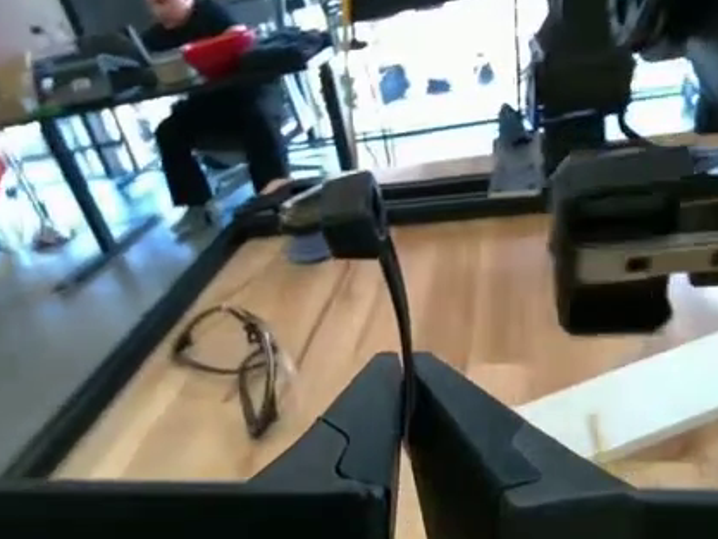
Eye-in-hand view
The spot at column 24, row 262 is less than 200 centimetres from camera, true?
No.
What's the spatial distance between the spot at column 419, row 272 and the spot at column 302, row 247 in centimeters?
Around 12.1 centimetres.
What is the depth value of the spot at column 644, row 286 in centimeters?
Close to 15.6 centimetres.
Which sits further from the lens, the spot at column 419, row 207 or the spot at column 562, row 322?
Probably the spot at column 419, row 207.
